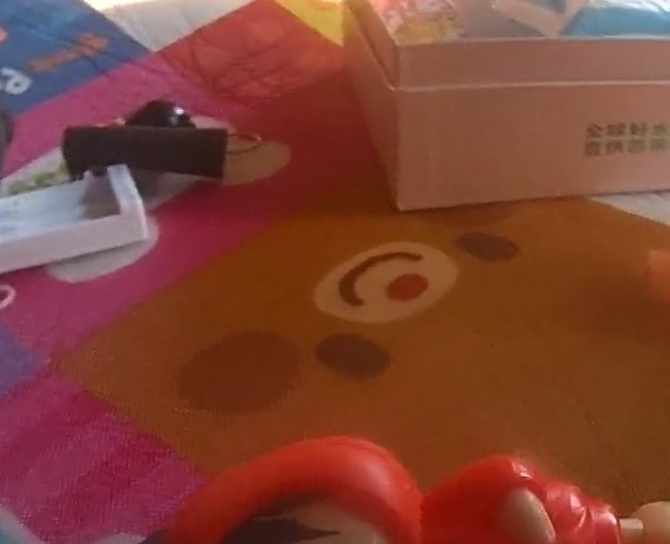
Operator: Say which is nearer to the lens: the spot at <68, 200> or the spot at <223, 348>.
Robot: spot at <223, 348>
Operator: camera to the spot at <112, 397> distance pls
In cm, please. Just the number.
Robot: 22.2
Operator: How far off is the spot at <361, 390> from whoever took this picture? In cm, please. Just the number.
Robot: 21.5
Operator: Which is closer to the camera if you compare the spot at <597, 360> and the spot at <505, 56>?
Robot: spot at <597, 360>
Operator: how far away is the spot at <54, 416> from the camera in this shot
In cm, please. Just the number.
Robot: 21.6
Operator: Taking depth into account, what's the distance between the spot at <223, 348> and the spot at <112, 397>? In cm, please. Just the number.
Robot: 3.8
Operator: Give me the direct distance from the spot at <505, 56> to the spot at <597, 360>. In cm, please. Just the number.
Robot: 12.0
Operator: The spot at <361, 390> is how far from the spot at <68, 200>? In cm, please. Just the number.
Robot: 16.7
